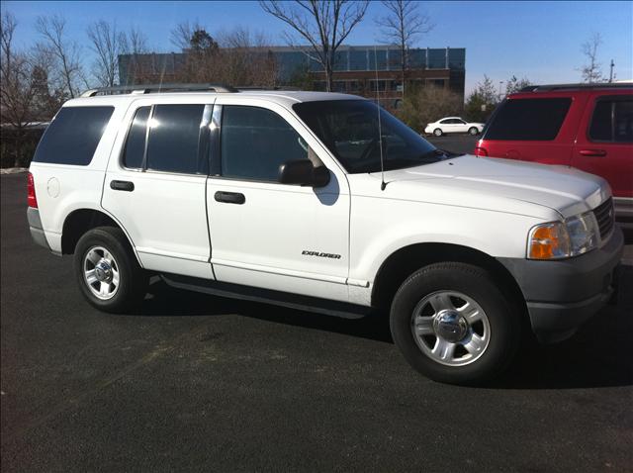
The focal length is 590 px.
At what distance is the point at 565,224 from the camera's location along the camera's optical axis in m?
3.43

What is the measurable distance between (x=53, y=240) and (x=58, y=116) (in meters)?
1.19

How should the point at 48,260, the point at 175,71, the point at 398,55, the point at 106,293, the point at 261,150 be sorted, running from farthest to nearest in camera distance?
the point at 398,55, the point at 175,71, the point at 48,260, the point at 106,293, the point at 261,150

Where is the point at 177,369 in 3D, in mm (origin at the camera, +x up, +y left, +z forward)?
(-930, 971, 4148)

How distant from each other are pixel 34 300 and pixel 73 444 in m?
3.04

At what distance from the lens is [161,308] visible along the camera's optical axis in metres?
5.54

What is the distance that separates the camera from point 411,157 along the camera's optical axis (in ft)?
15.0

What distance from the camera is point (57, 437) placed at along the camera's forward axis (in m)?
3.23

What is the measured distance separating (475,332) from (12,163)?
26053 millimetres

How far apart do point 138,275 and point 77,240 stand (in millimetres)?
885

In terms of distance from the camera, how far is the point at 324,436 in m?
3.20

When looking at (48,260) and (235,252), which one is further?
(48,260)

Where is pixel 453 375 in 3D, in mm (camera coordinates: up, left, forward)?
(-876, -863, 3740)

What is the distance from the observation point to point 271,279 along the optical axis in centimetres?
436

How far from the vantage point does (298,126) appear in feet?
14.1

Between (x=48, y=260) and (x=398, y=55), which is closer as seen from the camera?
(x=48, y=260)

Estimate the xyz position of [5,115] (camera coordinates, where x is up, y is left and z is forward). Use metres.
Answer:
(4.87, 12.51, 23.86)

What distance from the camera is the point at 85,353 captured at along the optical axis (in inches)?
175

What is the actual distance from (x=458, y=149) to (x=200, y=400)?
2267 centimetres

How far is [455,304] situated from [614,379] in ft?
3.61

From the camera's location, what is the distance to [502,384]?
376 centimetres

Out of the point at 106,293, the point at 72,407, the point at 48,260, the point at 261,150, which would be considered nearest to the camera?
the point at 72,407

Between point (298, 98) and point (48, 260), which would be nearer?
point (298, 98)
